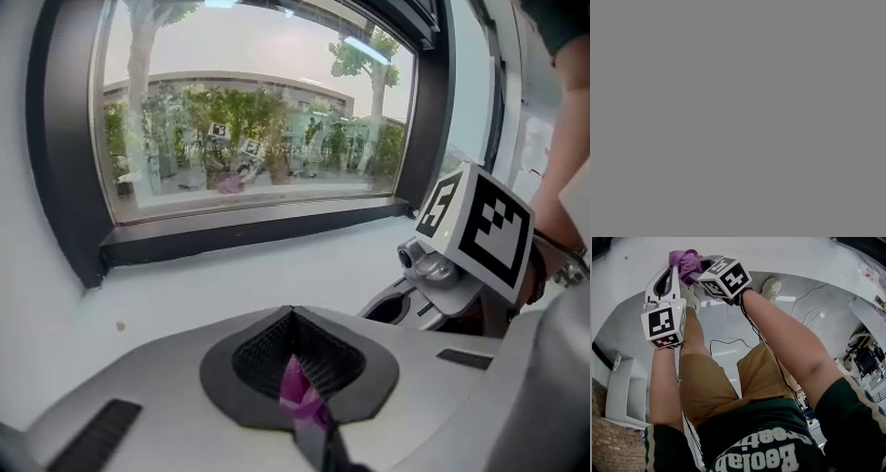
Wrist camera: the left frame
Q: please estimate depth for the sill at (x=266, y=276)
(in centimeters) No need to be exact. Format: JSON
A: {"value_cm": 27}
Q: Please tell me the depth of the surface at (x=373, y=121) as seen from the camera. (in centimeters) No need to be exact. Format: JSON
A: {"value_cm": 40}
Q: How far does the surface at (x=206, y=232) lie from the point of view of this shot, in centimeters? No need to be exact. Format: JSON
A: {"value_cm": 27}
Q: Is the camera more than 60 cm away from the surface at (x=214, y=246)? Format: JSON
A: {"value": false}
